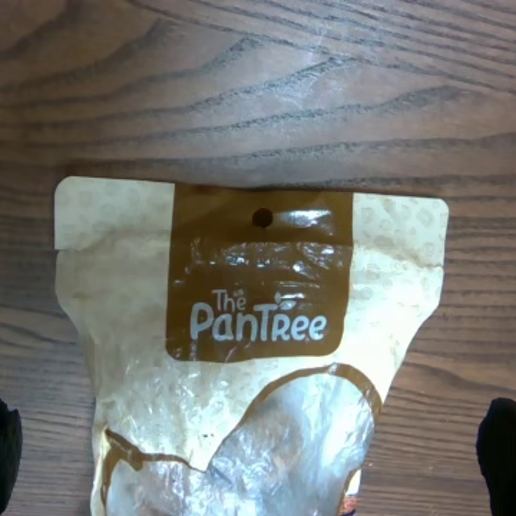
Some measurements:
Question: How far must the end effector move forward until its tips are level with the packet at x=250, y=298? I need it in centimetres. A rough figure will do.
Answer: Approximately 8 centimetres

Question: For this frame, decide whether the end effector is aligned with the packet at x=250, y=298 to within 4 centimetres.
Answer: Yep

